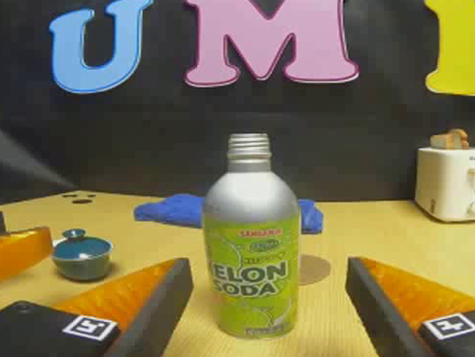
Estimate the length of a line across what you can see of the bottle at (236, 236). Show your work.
Physical size ≈ 6.7 cm
Edges: (203, 236), (299, 236)
Size in the image = 299 - 203 = 96 px
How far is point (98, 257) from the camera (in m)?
0.288
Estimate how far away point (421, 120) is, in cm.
65.6
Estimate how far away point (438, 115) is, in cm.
64.5
